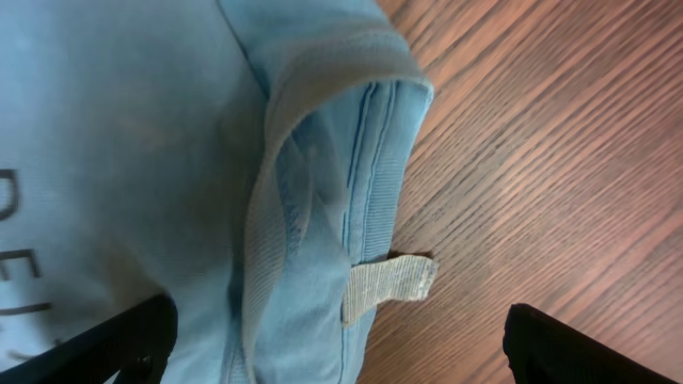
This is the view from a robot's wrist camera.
- For the next grasp on the blue fabric at pixel x=209, y=118, shift left or shift right? Use a full sentence.
- Relative to the end effector, the blue fabric at pixel x=209, y=118 falls on the left.
- How far does the TCP still need to travel forward to reach the level of the blue fabric at pixel x=209, y=118? Use a full sentence.
- Measured along the approach axis, the fingertips are short of the blue fabric at pixel x=209, y=118 by 0.036 meters.
